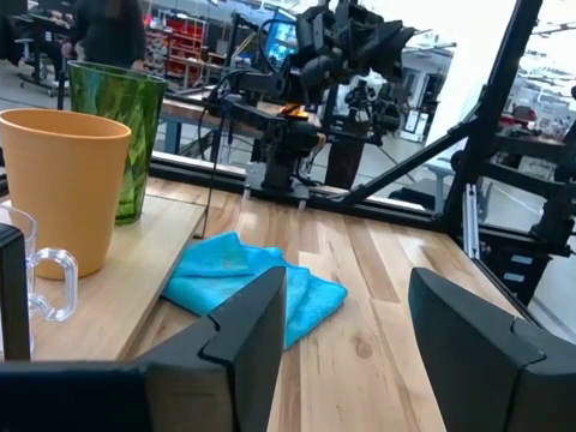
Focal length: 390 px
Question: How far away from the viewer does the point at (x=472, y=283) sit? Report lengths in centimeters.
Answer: 57.3 cm.

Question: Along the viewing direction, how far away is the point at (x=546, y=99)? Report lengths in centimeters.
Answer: 402.8 cm.

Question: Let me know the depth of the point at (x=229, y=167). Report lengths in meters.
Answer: 0.855 m.

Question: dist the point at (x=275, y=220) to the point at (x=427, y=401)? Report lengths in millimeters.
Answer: 402 mm.

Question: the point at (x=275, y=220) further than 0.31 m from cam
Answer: Yes.

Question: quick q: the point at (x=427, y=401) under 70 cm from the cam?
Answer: Yes.

